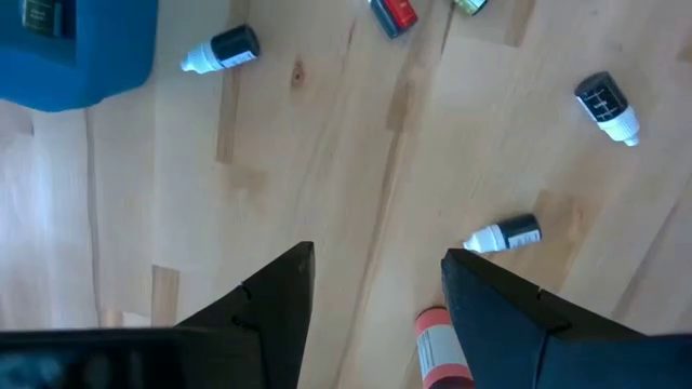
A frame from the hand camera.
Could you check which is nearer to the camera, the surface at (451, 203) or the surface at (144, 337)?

the surface at (144, 337)

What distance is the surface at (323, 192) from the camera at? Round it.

24 cm

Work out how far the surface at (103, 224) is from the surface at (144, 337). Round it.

29 cm

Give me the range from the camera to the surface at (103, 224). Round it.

27 cm

